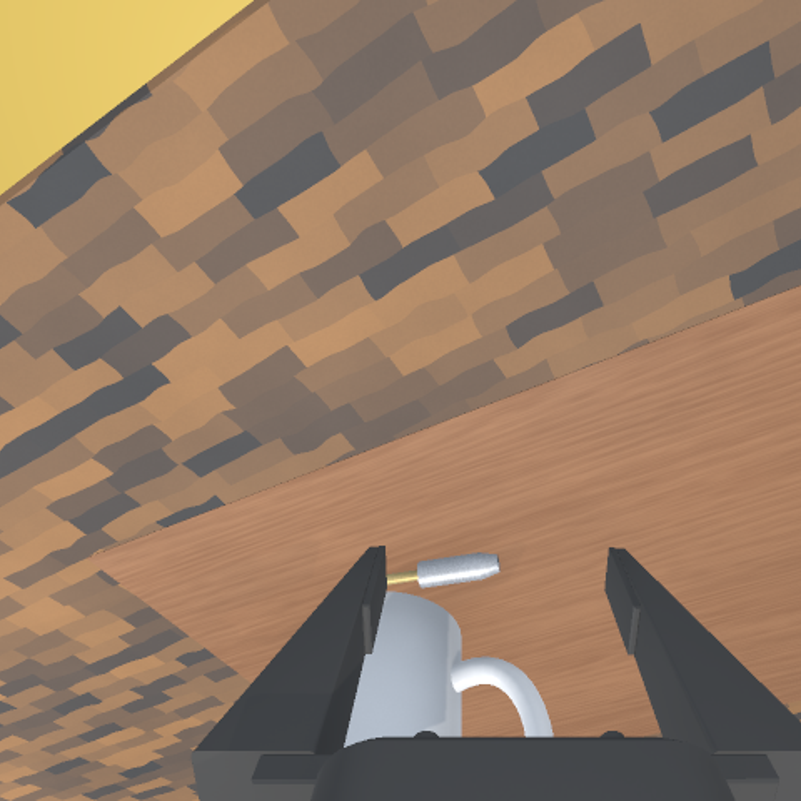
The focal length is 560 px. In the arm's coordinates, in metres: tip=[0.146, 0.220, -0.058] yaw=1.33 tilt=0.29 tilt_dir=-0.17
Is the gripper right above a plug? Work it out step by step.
Plug: at (449, 569)
Where the gripper would land: (493, 513)
Gap right in the picture ≈ -0.016 m
Gap up in the picture ≈ -0.022 m
Picture right, in the arm's axes = (cos(yaw), sin(yaw)) = (cos(1.33), sin(1.33)) = (0.238, 0.971)
Picture up, in the arm's axes = (-sin(yaw), cos(yaw)) = (-0.971, 0.238)
Move = gap right × picture right + gap up × picture up = -0.016 × (0.238, 0.971) + (-0.022) × (-0.971, 0.238) = (0.018, -0.021) m
Goal = tip + move = (0.146, 0.220) + (0.018, -0.021) = (0.164, 0.199) m
Distance to move = √(0.018² + (-0.021)²) = 0.028 m
Lined up (within 0.02 m)? 0.028 ≥ 0.02, so no
